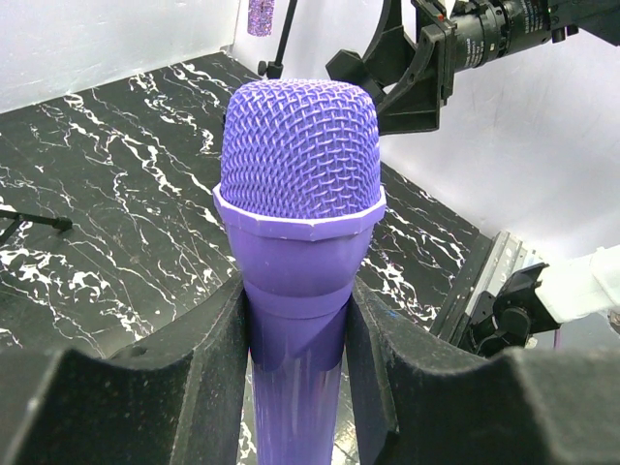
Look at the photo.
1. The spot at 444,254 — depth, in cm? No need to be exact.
The camera is 67 centimeters from the spot at 444,254.
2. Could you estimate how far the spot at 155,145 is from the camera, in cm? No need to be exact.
That's 63 centimeters.
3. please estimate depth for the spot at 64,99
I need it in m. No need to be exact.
The depth is 0.63 meters.
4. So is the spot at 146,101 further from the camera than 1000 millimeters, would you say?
no
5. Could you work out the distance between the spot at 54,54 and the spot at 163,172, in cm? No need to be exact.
About 25 centimeters, straight-line.
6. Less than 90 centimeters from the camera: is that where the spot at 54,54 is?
yes
